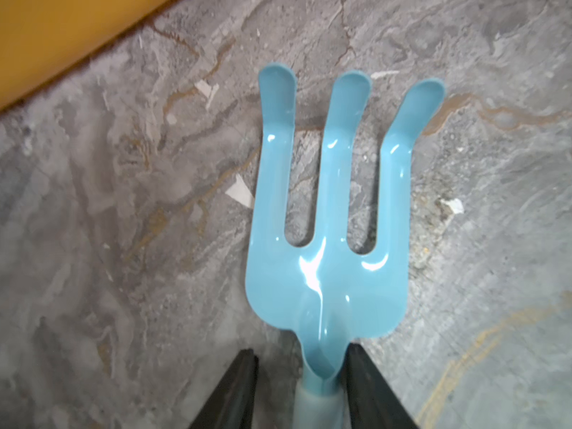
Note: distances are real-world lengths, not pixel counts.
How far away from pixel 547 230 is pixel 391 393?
0.101m

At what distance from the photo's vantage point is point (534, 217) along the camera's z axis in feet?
0.326

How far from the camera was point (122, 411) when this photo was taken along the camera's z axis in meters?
0.097

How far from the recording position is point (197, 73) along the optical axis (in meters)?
0.113

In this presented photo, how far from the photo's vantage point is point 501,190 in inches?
3.99

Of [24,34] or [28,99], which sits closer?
[24,34]

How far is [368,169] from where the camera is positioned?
0.105 metres

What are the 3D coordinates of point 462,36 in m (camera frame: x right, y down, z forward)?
(0.084, -0.079, 0.111)

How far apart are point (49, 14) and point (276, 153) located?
0.089 meters

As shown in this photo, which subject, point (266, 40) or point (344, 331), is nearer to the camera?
point (344, 331)

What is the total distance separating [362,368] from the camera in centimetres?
7.6

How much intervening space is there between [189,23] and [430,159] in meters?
0.125

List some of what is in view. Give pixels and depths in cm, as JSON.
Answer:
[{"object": "light blue rake", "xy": [326, 281], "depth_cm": 9.6}]

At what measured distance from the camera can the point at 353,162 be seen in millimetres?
105

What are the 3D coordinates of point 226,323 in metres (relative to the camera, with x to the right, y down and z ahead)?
(-0.024, 0.042, 0.099)

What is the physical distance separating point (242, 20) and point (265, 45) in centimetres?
1.6

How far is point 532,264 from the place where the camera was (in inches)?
3.82
